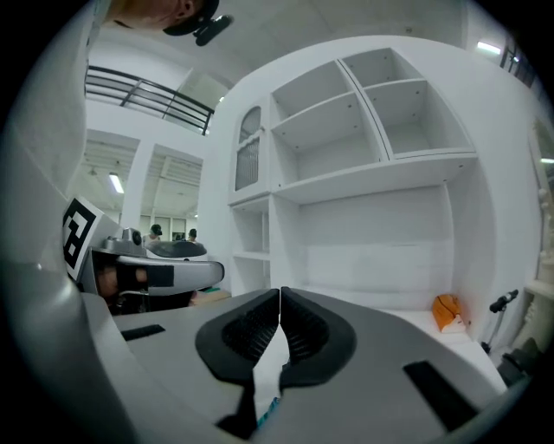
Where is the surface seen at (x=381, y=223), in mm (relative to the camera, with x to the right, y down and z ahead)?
(435, 0, 486)

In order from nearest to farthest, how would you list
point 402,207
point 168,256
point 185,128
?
point 402,207 < point 168,256 < point 185,128

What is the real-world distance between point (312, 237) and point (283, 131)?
56.3 centimetres

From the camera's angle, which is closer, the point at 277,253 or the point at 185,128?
the point at 277,253

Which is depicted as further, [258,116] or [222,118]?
[222,118]

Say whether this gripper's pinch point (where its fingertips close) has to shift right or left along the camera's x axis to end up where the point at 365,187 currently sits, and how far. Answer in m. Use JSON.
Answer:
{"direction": "right", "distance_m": 0.340}

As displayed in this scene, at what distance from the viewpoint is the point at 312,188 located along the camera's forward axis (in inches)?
18.86

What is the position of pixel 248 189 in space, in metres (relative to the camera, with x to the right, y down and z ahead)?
(-0.150, -0.158, 0.589)

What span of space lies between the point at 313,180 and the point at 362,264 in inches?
16.94

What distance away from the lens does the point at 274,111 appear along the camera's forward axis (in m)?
0.600

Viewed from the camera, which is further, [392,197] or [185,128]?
[185,128]

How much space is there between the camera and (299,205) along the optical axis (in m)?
0.728

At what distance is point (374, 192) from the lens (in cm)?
50.3

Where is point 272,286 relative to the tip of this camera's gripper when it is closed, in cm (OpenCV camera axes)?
(-2.8, 20.0, 38.4)

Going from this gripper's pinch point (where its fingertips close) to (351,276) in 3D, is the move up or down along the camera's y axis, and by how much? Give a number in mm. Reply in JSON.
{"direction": "down", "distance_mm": 193}

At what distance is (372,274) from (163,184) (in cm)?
402.7

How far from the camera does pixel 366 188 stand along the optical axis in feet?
1.500

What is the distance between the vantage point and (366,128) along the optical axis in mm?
403

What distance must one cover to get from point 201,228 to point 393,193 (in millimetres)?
1917

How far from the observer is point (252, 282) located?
2.447 feet

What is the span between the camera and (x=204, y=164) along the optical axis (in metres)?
1.742

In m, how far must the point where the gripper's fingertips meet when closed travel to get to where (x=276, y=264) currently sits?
0.424

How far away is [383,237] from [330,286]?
1.122ft

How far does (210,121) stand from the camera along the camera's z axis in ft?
6.661

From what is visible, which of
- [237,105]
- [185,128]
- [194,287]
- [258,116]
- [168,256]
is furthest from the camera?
[185,128]

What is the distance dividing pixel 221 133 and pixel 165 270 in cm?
202.3

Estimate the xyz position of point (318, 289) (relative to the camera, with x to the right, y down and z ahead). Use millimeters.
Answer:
(193, 336, 610)
